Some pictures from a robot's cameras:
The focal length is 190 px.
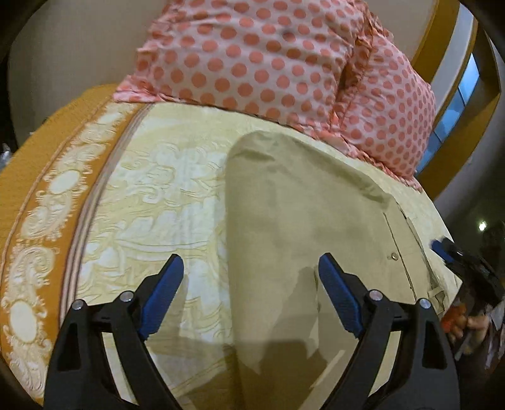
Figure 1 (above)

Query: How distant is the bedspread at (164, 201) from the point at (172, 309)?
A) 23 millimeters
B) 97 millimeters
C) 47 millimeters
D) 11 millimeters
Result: B) 97 millimeters
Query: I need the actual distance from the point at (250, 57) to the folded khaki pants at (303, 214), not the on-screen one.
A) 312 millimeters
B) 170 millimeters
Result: A) 312 millimeters
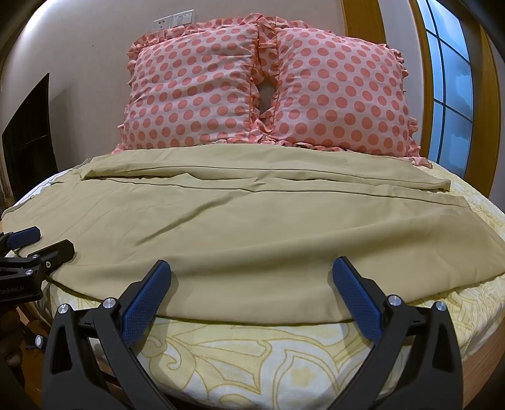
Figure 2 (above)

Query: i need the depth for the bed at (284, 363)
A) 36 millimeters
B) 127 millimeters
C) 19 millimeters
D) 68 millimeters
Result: D) 68 millimeters
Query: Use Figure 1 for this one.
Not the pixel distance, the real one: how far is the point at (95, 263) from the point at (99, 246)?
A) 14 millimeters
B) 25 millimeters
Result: A) 14 millimeters
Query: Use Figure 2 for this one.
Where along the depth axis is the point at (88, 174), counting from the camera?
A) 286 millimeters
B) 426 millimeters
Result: A) 286 millimeters
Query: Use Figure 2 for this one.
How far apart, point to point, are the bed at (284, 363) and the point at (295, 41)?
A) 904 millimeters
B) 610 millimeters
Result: B) 610 millimeters
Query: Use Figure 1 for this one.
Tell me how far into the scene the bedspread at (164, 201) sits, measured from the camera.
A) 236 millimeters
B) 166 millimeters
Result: B) 166 millimeters
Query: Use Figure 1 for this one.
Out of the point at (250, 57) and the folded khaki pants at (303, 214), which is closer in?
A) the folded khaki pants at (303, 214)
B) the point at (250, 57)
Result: A) the folded khaki pants at (303, 214)
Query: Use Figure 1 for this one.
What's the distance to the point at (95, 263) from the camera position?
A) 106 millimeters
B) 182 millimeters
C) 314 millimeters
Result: A) 106 millimeters
